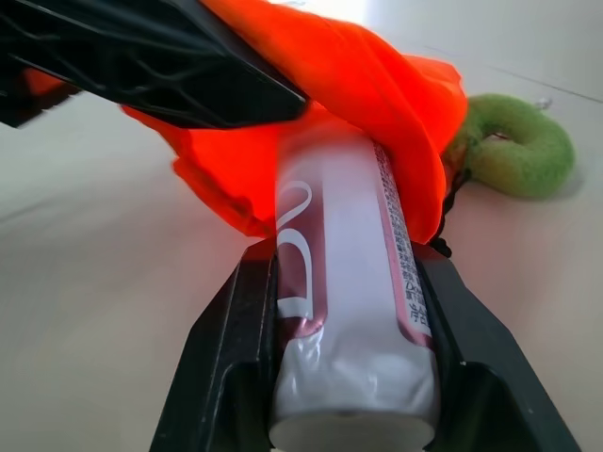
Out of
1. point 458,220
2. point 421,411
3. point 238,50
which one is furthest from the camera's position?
point 458,220

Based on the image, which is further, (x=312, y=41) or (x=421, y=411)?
(x=312, y=41)

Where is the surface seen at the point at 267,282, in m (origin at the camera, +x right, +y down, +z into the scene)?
(-0.006, 0.010, 0.069)

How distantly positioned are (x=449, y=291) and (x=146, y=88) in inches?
2.90

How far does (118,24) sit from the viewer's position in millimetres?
71

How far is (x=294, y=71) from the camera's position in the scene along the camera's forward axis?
8.1 cm

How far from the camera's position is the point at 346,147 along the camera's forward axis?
0.287 feet

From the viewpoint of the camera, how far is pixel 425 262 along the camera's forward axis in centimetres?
7.4

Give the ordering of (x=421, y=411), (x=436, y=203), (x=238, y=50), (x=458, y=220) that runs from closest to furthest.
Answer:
(x=421, y=411) < (x=238, y=50) < (x=436, y=203) < (x=458, y=220)

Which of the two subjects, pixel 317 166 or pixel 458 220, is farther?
pixel 458 220

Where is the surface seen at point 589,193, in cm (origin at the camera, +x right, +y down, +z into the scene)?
(13.8, -1.5, 17.3)

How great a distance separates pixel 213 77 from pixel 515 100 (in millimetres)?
200

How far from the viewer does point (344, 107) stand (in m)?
0.087

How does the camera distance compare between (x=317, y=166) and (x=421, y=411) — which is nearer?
(x=421, y=411)

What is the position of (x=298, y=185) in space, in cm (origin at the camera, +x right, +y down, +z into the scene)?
(0.0, -0.9, 8.3)

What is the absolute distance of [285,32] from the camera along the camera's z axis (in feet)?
0.258

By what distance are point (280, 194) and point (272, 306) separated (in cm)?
3.2

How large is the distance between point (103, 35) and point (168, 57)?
0.013 metres

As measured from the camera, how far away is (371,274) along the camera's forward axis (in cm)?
6.3

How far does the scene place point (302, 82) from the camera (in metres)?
0.082

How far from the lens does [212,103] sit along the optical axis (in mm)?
80

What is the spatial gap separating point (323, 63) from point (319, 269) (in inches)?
1.82
